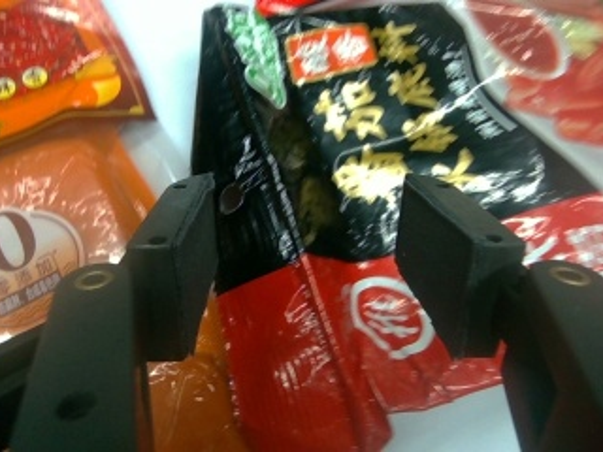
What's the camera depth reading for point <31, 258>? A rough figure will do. roughly 109 millimeters
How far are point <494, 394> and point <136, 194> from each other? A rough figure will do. roughly 137 millimeters
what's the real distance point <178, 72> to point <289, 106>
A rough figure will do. roughly 54 millimeters
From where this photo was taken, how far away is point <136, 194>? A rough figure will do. roughly 137 millimeters
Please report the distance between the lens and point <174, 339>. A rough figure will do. roughly 79 millimeters
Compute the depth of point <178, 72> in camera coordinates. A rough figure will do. roughly 165 millimeters
